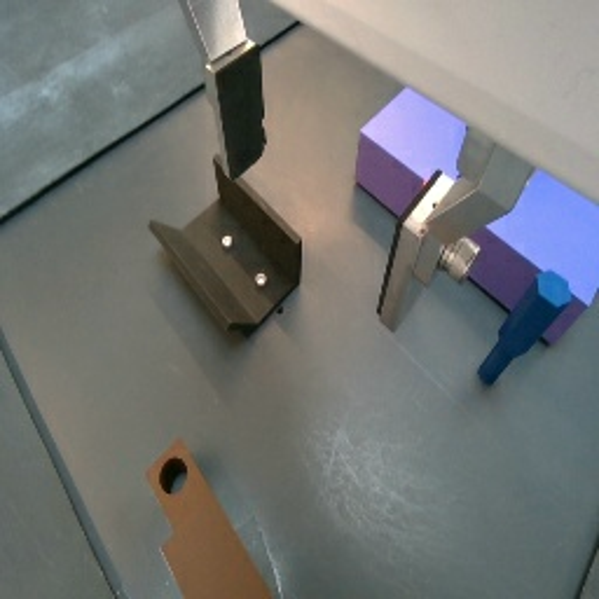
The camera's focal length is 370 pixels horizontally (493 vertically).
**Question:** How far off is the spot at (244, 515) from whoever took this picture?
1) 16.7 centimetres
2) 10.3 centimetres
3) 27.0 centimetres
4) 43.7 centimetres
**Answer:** 3) 27.0 centimetres

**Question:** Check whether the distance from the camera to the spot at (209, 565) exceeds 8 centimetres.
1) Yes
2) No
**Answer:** 1) Yes

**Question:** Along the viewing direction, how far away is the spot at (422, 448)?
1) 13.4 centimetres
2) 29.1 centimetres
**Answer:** 2) 29.1 centimetres

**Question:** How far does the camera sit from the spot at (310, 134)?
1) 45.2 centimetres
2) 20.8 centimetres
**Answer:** 1) 45.2 centimetres

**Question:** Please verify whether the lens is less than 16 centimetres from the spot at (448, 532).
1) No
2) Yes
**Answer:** 1) No

